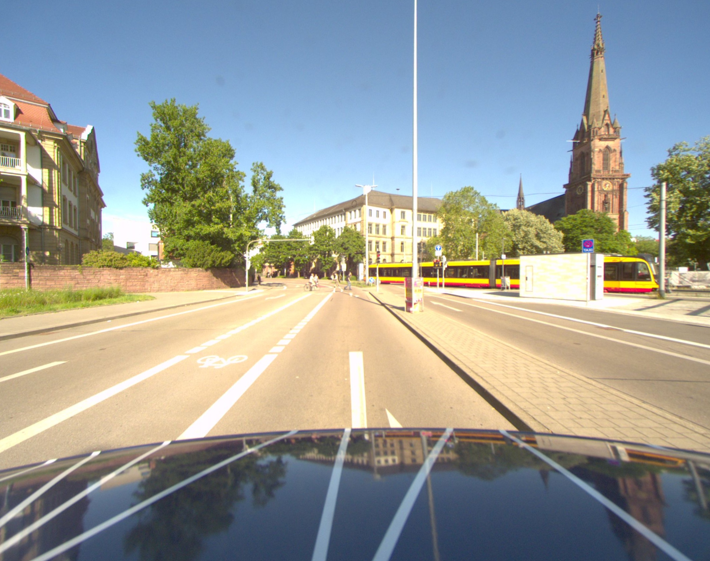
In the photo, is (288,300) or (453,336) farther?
(288,300)

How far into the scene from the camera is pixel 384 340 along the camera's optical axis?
757 cm

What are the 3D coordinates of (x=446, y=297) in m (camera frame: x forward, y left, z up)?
(21.75, -6.52, -1.22)

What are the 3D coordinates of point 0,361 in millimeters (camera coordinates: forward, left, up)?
(6388, 7707, -1749)

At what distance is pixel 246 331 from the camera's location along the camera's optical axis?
932cm

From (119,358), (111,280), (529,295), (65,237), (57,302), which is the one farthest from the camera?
(65,237)

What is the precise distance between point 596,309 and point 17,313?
24301 millimetres

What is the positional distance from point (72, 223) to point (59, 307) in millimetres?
30902

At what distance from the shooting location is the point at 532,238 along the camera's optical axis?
6659 centimetres

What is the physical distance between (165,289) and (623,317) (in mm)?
31218

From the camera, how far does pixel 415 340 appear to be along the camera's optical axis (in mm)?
7290

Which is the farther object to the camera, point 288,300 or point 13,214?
point 13,214

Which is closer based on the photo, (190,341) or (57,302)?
(190,341)

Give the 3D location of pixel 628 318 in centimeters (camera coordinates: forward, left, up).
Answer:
(1150, -1021, -143)

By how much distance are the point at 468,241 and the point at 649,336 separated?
2468 inches

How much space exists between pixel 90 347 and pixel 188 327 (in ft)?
9.84

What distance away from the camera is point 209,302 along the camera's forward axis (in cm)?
1977

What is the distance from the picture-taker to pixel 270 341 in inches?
305

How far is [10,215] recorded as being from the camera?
26.6 m

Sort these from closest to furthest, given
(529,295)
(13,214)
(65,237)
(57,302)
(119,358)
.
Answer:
(119,358), (57,302), (529,295), (13,214), (65,237)

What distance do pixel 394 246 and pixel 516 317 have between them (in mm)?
68968

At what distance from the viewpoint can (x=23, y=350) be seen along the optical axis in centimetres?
727

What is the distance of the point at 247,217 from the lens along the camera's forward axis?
1439 inches
